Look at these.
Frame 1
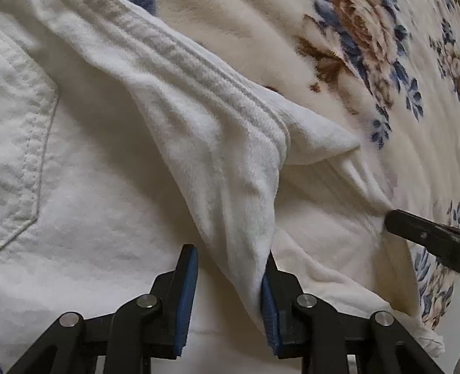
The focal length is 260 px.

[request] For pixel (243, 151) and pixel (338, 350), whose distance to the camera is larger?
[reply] pixel (243, 151)
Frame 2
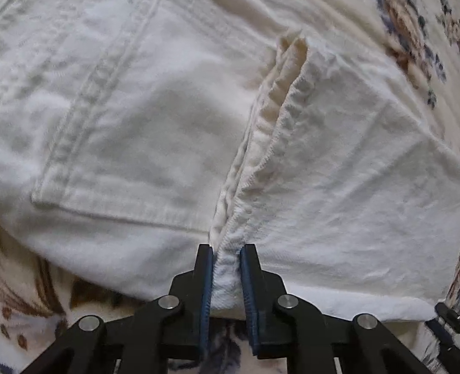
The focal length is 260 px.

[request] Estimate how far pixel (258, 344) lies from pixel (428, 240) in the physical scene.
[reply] 22.4 centimeters
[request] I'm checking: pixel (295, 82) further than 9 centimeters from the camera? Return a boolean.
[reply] true
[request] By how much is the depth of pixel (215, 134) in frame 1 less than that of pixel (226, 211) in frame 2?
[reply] 2.6 centimeters
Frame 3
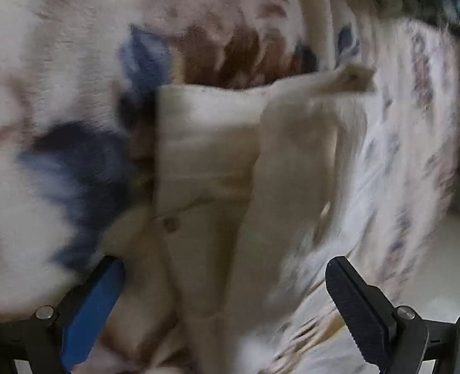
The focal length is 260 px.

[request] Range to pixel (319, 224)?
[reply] 9.4 centimeters
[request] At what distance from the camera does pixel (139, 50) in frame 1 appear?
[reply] 9.4 centimeters
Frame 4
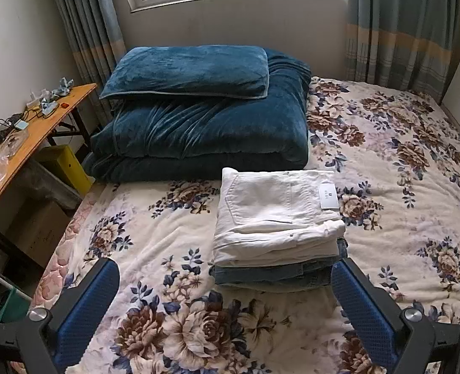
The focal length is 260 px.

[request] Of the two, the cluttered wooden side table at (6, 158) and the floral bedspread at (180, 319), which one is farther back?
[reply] the cluttered wooden side table
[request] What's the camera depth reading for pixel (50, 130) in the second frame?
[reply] 8.7 centimeters
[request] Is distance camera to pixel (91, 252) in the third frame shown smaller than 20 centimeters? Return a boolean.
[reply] true
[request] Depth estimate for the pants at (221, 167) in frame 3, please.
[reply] 11.7 centimeters
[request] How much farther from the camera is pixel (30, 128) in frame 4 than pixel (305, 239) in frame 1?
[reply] 84.8 centimeters
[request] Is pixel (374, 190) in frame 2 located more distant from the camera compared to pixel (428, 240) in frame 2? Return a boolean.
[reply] false
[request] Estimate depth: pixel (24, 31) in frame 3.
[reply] 6.6 centimeters
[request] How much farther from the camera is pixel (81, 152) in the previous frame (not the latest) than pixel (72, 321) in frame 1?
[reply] 3.1 centimeters
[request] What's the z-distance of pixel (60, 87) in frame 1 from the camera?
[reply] 10.1 centimeters
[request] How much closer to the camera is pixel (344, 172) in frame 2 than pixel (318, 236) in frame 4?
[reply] 29.8 centimeters
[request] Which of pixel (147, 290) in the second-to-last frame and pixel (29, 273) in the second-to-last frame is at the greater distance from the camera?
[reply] pixel (147, 290) in the second-to-last frame
